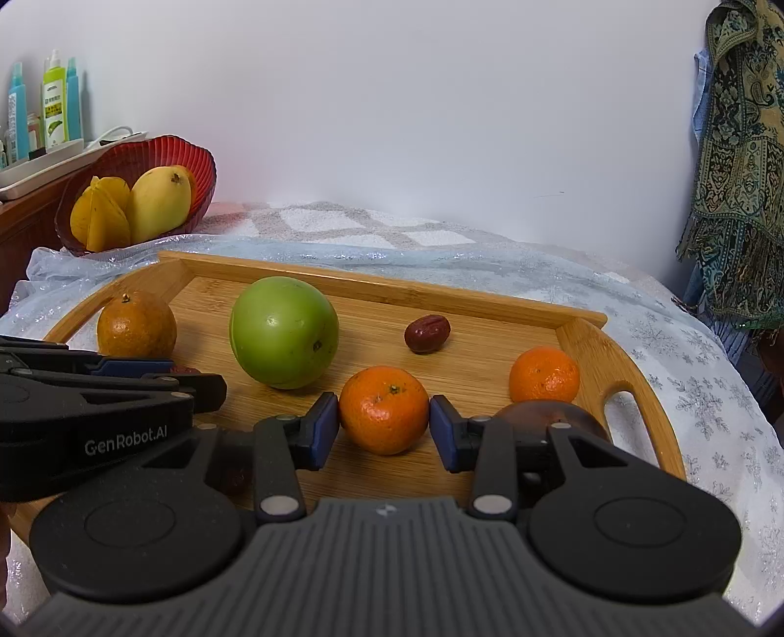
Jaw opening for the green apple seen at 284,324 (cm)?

Approximately 5.7 centimeters

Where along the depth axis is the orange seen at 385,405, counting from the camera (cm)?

Approximately 13.5 centimeters

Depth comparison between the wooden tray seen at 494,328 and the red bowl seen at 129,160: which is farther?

The red bowl

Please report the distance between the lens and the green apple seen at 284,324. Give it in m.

Approximately 0.166 meters

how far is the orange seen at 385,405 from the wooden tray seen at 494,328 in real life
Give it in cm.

Approximately 14.7 centimeters

